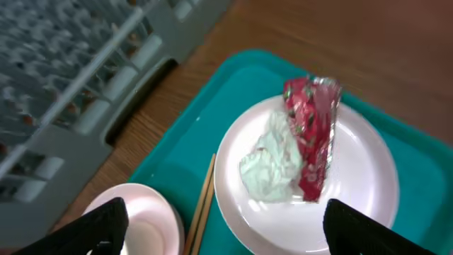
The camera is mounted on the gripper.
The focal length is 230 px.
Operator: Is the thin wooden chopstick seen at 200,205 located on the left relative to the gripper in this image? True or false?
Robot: True.
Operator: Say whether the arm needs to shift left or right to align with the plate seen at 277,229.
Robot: Right.
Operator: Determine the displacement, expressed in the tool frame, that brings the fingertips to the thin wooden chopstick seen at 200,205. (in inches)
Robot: 1.1 in left, 4.9 in down, 5.4 in forward.
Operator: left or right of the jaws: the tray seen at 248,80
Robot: Right.
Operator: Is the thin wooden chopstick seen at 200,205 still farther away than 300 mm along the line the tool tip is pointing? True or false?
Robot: False.
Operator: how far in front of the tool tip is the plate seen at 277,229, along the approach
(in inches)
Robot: 4.2 in.
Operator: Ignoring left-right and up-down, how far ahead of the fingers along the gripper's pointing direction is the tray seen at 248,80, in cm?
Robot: 24.5 cm.
